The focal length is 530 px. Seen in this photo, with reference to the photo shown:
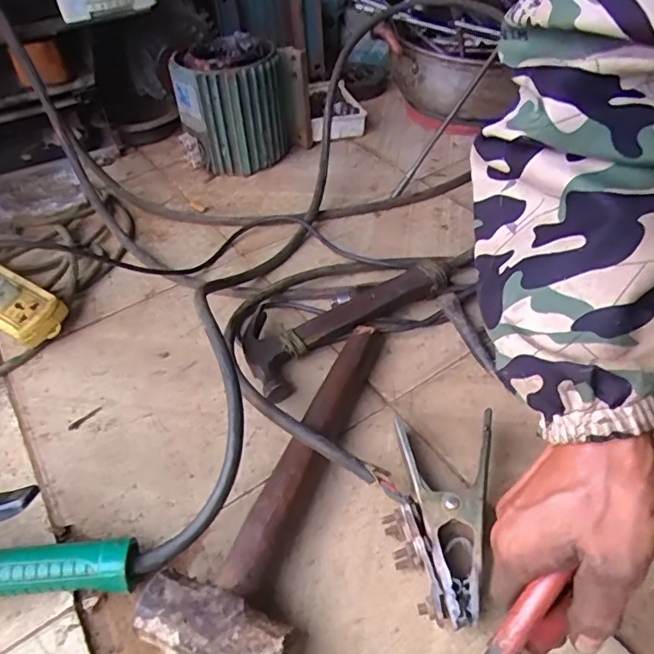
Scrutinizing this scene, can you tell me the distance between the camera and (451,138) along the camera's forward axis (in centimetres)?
86.0

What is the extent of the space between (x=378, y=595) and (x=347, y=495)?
8.2cm

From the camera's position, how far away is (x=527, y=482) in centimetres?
30.5

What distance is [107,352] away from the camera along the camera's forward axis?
59.0 cm

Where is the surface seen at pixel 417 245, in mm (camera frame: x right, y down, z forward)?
(116, -104, 685)

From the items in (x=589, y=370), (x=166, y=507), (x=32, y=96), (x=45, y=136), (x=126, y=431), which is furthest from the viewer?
(x=45, y=136)

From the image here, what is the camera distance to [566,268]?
284 mm

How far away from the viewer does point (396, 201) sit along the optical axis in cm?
75.6

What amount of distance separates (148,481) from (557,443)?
1.126 feet

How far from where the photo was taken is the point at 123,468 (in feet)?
1.58

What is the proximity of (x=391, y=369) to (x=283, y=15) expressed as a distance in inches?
30.51

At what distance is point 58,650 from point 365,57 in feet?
3.48

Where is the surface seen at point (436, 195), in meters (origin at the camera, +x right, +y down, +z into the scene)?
(0.157, -0.189, 0.763)

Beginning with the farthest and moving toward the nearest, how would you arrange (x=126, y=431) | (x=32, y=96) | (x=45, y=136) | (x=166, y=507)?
1. (x=45, y=136)
2. (x=32, y=96)
3. (x=126, y=431)
4. (x=166, y=507)

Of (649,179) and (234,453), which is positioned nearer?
(649,179)

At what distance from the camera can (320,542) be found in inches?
16.70

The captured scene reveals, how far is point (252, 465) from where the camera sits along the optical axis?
1.553 ft

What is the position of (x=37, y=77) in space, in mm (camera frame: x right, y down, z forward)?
(-494, -425, 909)

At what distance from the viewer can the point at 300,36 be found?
100.4 centimetres

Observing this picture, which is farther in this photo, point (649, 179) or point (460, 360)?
point (460, 360)

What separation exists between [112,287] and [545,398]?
0.55 metres

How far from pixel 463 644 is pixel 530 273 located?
0.848 ft
